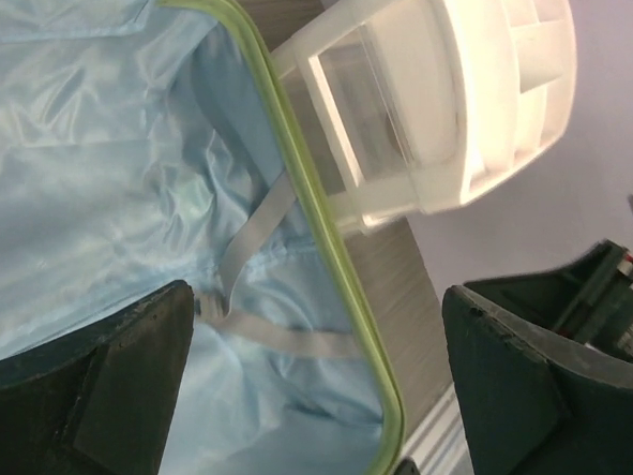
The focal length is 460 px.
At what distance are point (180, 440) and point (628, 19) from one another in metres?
0.56

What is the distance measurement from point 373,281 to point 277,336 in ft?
0.61

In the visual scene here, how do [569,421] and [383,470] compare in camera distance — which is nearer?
[569,421]

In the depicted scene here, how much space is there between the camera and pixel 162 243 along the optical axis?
0.40 meters

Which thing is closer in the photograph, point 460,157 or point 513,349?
point 513,349

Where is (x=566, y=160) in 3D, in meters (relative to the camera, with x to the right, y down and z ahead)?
(0.283, -0.087, 0.516)

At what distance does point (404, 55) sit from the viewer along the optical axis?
1.042 ft

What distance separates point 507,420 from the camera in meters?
0.10

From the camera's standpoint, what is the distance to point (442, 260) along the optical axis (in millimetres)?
676

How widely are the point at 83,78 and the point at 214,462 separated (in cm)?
33.8

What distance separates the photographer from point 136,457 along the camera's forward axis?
0.10 m

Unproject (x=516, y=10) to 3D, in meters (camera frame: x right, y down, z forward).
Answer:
(0.167, -0.189, 0.380)

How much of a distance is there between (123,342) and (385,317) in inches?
20.26

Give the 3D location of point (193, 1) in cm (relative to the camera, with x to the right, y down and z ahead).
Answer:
(-8.9, -17.0, 33.4)

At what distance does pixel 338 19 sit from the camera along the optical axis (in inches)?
13.37

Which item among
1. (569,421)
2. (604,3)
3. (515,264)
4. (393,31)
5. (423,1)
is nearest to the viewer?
(569,421)

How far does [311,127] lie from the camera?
407 millimetres

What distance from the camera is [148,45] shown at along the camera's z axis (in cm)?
38.3

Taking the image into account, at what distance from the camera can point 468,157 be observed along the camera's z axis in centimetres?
31.1

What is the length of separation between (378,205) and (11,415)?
1.086ft

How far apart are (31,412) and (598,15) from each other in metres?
0.55

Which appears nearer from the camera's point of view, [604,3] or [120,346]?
[120,346]

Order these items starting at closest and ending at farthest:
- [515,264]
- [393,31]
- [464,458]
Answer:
[393,31]
[515,264]
[464,458]
